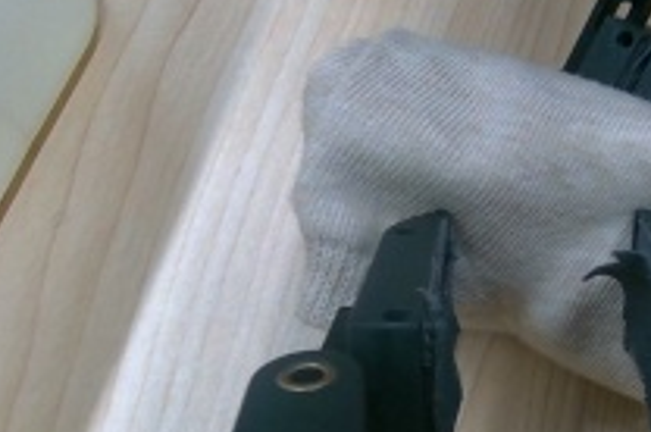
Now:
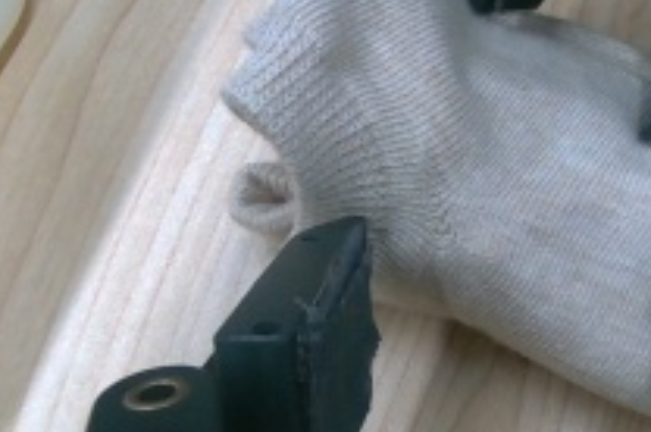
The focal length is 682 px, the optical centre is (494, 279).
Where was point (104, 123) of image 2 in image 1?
[172, 121]
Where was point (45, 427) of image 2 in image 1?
[145, 368]
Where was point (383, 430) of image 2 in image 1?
hidden
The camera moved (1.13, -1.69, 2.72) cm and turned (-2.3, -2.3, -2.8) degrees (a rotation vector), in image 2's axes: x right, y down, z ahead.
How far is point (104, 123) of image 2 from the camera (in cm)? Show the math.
Match in image 1: (172, 121)
Lens distortion: small
Corrected for the turn = (172, 121) rotated by (2.3, 2.3, 2.8) degrees = (210, 80)
Disparity in x = 210 - 104 = 106 px
Pixels from centre = 210 - 494 = -284 px
Depth = (focal length * move right - pixels from centre * move ahead) / disparity = (682 * 1.13 - (-284) * 2.72) / 106 = (770.66 - (-772.48)) / 106 = 1543.14 / 106 = 14.6 cm
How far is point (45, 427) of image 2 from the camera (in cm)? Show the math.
Match in image 1: (145, 368)
Lens distortion: small
Corrected for the turn = (145, 368) rotated by (2.3, 2.3, 2.8) degrees = (177, 323)
Disparity in x = 177 - 45 = 132 px
Pixels from centre = 177 - 494 = -317 px
Depth = (focal length * move right - pixels from centre * move ahead) / disparity = (682 * 1.13 - (-317) * 2.72) / 132 = (770.66 - (-862.24)) / 132 = 1632.9 / 132 = 12.4 cm
